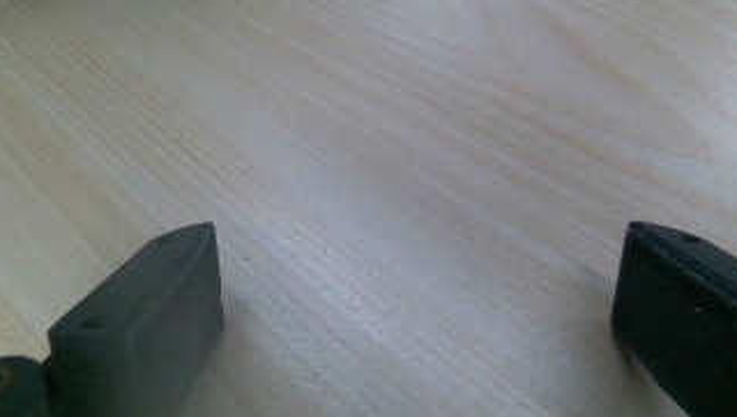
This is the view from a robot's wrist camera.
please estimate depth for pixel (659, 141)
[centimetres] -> Approx. 12.5cm.
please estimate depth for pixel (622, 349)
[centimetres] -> Approx. 9.7cm.
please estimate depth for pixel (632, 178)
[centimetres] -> Approx. 12.0cm.
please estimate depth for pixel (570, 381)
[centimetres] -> Approx. 9.7cm.
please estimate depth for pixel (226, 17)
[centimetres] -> Approx. 15.3cm.
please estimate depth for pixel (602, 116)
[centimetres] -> Approx. 12.9cm.
